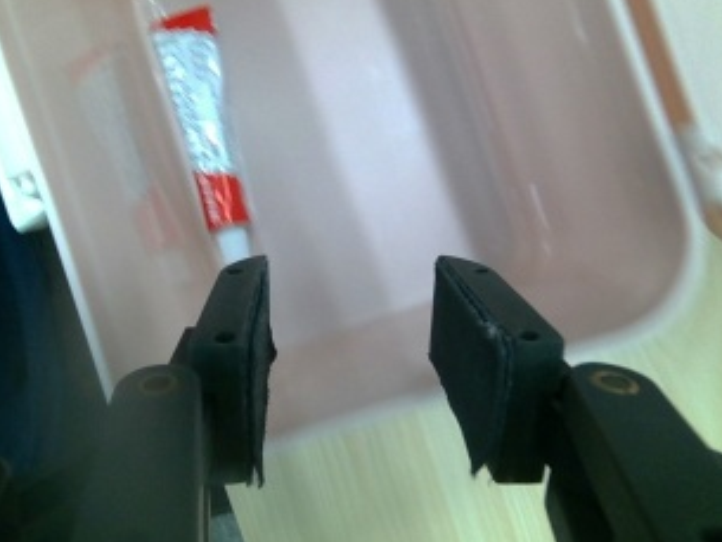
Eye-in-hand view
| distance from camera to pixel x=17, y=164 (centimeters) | 13.4 |
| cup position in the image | Not visible. |
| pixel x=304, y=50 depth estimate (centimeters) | 25.9 |
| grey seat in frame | No. |
